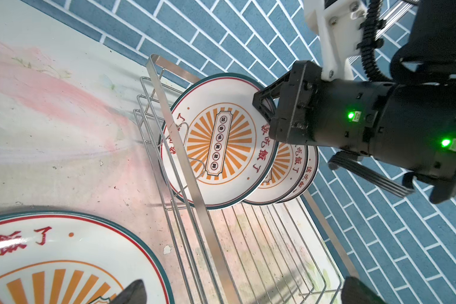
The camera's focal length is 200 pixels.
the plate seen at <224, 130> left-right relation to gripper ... left
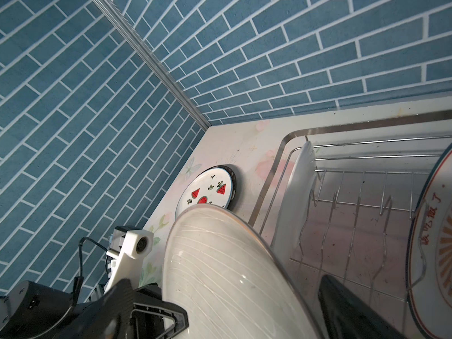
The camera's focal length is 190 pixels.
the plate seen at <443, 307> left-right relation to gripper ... right
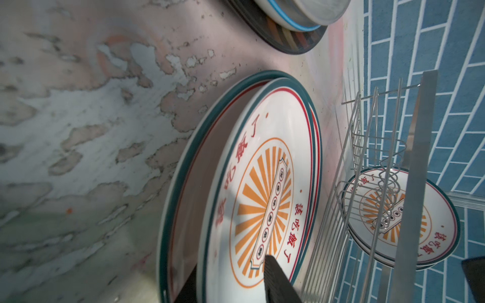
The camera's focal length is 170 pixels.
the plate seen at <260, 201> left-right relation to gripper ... right
